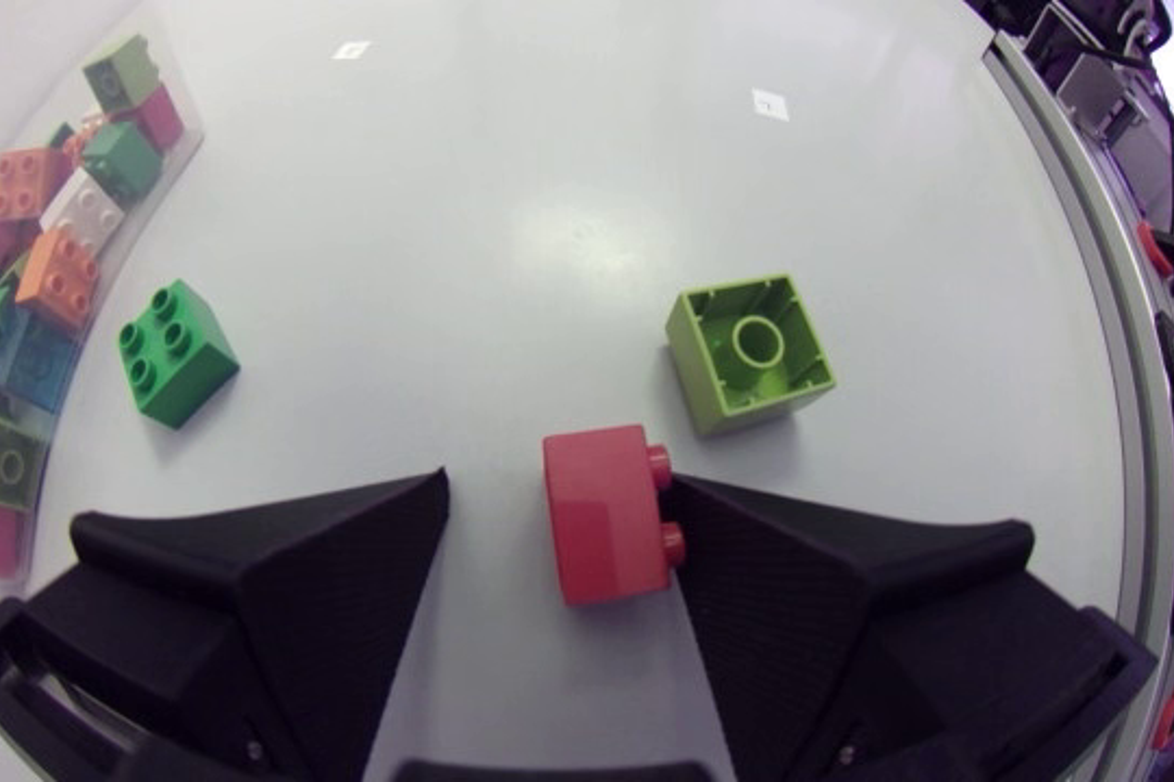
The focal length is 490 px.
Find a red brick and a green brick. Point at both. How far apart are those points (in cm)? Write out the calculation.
Red brick: at (605, 511), depth: about 8.4 cm
Green brick: at (179, 355), depth: about 10.9 cm
Offset in the image plane: about 11.7 cm
Depth offset = 10.9 - 8.4 = 2.5 cm
Straight-line distance = sqrt(offset in the image plane^2 + depth offset^2) = sqrt(11.7^2 + 2.5^2) = 12.0 cm
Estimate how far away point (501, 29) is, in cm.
19.6
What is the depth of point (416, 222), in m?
0.148
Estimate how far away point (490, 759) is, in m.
0.089
